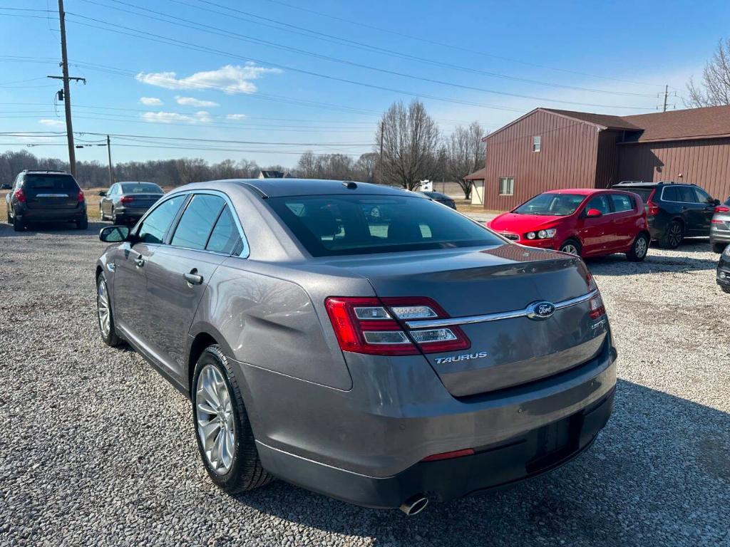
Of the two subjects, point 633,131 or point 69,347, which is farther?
point 633,131

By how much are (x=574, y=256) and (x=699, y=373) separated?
2.70m

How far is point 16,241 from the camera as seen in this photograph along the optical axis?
1484 centimetres

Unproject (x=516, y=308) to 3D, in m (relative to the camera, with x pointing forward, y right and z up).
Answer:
(2.23, 0.62, -0.14)

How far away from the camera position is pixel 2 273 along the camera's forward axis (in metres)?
9.57

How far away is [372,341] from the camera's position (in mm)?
2029

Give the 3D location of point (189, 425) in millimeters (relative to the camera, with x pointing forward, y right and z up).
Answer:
(3564, -1150, -1000)

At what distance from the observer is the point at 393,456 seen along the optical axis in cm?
202

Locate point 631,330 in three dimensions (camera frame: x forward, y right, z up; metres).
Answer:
(5.99, 2.94, -0.63)

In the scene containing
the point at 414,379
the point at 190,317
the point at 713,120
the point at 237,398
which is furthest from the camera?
the point at 713,120

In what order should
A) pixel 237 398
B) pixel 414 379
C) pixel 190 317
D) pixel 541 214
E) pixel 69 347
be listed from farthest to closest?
pixel 541 214 → pixel 69 347 → pixel 190 317 → pixel 237 398 → pixel 414 379

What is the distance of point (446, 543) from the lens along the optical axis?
7.93ft

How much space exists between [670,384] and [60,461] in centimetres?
437

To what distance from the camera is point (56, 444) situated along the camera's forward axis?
3287mm

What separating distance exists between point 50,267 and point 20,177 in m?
8.86

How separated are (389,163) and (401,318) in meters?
52.2

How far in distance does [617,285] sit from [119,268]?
7.45 m

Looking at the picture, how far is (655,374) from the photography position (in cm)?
458

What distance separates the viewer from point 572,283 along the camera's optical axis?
253 centimetres

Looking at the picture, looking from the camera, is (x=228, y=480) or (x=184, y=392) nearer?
(x=228, y=480)

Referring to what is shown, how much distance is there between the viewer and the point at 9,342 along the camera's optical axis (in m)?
5.39

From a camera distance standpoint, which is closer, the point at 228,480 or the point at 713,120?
the point at 228,480

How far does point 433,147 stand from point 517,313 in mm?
52951
